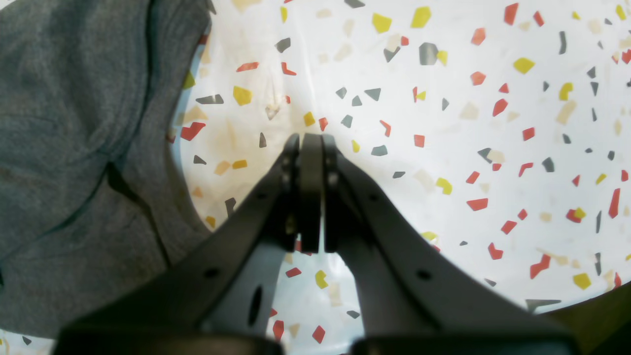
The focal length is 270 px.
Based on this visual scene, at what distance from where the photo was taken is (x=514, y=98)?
0.576ft

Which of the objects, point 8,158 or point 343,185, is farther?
point 8,158

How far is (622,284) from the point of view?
185 millimetres

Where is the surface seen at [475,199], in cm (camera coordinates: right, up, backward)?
(10.7, -1.4, -18.1)

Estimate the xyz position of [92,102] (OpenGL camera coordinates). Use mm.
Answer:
(-131, 44, -157)

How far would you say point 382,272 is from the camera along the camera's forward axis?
65mm

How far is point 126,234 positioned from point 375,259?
169mm

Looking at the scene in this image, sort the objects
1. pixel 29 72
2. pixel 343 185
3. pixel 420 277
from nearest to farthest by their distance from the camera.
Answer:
1. pixel 420 277
2. pixel 343 185
3. pixel 29 72

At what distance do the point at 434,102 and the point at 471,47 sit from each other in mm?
42

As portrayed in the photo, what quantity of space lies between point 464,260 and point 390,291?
15.2 cm

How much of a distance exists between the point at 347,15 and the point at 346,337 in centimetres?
21.2

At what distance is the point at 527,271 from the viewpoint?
0.18 meters

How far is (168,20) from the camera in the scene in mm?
156

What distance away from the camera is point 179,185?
17.6cm

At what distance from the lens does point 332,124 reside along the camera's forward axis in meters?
0.17

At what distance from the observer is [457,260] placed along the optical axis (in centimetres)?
18.3

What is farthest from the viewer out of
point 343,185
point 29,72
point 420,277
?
point 29,72

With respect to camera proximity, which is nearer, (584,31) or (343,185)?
(343,185)

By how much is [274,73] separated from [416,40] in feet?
0.30

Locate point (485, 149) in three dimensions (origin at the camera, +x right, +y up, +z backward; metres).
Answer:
(0.112, 0.019, -0.178)

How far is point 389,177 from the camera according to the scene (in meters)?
0.18
